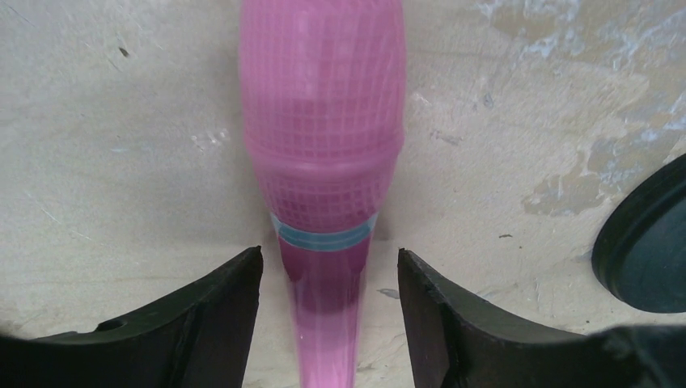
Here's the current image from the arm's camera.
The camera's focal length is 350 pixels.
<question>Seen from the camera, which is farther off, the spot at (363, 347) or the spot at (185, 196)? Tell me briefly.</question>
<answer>The spot at (363, 347) is more distant.</answer>
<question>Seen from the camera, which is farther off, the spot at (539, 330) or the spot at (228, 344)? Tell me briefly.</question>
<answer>The spot at (228, 344) is more distant.</answer>
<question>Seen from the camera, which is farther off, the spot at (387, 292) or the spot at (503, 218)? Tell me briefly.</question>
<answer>The spot at (387, 292) is more distant.</answer>
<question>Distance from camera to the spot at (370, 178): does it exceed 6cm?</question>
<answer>yes</answer>
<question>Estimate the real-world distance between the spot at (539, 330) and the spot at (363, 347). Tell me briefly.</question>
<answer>Somewhere around 16.3cm.</answer>
